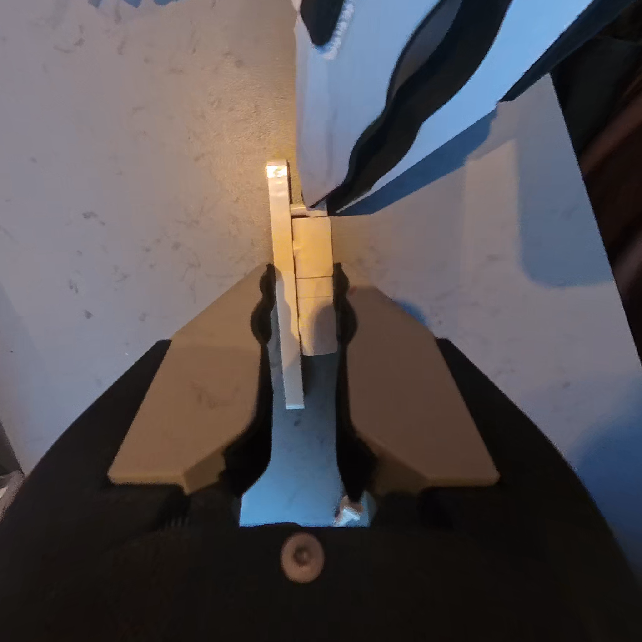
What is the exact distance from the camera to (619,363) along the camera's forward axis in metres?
0.162

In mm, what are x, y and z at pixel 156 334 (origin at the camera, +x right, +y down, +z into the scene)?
(-73, 6, 159)

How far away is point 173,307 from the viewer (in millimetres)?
157

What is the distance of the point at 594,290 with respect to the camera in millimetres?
156

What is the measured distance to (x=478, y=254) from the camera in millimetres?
154

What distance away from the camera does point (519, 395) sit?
0.541 feet

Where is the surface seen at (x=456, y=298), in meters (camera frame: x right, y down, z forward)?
(0.056, -0.010, 0.157)

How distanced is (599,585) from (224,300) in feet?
0.315

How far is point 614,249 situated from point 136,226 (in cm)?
23.1

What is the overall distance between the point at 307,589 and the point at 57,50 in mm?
197

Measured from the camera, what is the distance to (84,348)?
0.160m

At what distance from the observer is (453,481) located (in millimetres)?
66

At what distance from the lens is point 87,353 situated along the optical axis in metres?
0.160

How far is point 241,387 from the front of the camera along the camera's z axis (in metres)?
0.081

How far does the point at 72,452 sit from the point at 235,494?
31 mm

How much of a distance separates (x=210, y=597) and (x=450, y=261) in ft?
0.458

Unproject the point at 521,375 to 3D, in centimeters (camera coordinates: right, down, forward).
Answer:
(8.5, 2.3, 16.3)
